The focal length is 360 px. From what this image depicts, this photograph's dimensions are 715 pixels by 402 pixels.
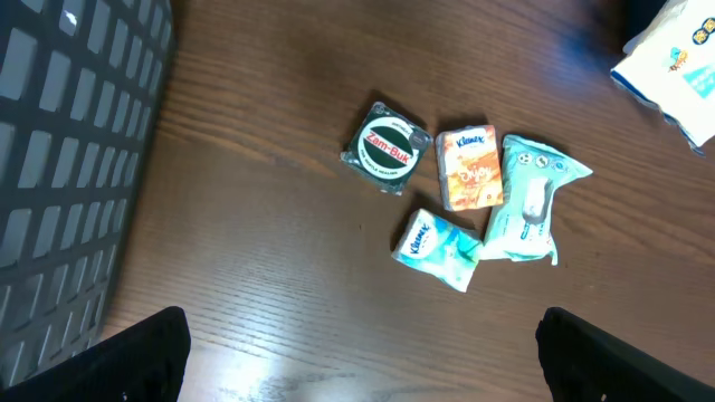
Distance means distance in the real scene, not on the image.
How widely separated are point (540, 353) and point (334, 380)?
29.3cm

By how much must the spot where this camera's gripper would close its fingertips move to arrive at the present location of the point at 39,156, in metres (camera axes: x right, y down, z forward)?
(-0.143, -0.054, 0.066)

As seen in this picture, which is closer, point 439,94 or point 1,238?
point 1,238

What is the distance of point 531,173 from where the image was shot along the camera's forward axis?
33.5 cm

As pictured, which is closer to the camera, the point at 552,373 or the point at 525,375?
the point at 552,373

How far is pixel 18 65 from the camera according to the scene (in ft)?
0.447

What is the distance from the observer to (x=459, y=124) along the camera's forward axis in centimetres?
35.8

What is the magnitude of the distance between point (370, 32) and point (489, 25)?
4.82 inches

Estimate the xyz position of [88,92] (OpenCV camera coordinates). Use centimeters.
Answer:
(-14.3, -5.8, 18.9)

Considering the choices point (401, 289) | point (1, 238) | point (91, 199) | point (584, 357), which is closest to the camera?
point (584, 357)

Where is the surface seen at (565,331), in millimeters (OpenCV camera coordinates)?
(46, 29, 81)

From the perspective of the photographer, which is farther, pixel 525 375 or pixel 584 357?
pixel 525 375

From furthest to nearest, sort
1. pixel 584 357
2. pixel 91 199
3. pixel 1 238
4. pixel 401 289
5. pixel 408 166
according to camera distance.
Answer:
pixel 401 289
pixel 408 166
pixel 91 199
pixel 1 238
pixel 584 357

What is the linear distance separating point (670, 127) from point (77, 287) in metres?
0.563

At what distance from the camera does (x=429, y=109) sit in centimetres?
35.4

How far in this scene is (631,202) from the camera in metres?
0.386

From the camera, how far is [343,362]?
0.346 m

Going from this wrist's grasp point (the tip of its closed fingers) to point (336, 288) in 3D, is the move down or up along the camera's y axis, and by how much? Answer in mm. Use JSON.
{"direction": "down", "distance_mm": 49}

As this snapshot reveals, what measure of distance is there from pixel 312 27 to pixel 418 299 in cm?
27.9

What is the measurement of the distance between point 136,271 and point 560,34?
47.2cm

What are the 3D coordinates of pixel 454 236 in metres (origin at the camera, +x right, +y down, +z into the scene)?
(0.084, 0.031, 0.326)

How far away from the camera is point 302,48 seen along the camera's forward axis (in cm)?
33.6

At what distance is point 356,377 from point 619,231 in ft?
1.032

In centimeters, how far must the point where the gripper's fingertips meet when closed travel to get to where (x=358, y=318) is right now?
26.4

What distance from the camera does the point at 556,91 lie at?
0.372 m

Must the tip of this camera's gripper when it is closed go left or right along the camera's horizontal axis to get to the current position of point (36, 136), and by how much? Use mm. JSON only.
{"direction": "left", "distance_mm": 140}

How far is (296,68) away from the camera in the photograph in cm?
33.6
